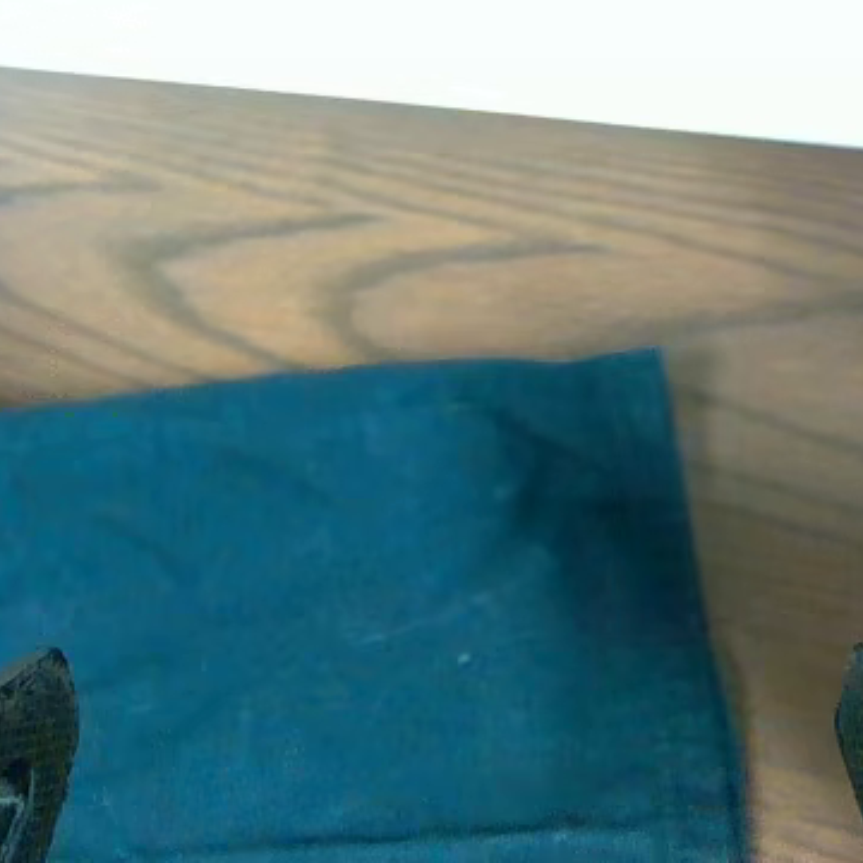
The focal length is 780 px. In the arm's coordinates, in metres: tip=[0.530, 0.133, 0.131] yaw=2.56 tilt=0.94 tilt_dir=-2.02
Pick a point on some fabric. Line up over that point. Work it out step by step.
Fabric: at (348, 566)
Going straight down, the gripper lands at: (540, 790)
Gap right in the picture ≈ -0.058 m
Gap up in the picture ≈ 0.065 m
Picture right, in the arm's axes = (cos(yaw), sin(yaw)) = (cos(2.56), sin(2.56)) = (-0.836, 0.549)
Picture up, in the arm's axes = (-sin(yaw), cos(yaw)) = (-0.549, -0.836)
Move = gap right × picture right + gap up × picture up = -0.058 × (-0.836, 0.549) + 0.065 × (-0.549, -0.836) = (0.013, -0.086) m
Goal = tip + move = (0.530, 0.133) + (0.013, -0.086) = (0.543, 0.047) m
Distance to move = √(0.013² + (-0.086)²) = 0.087 m
Lined up already (within 0.02 m)? 0.087 ≥ 0.02, so no
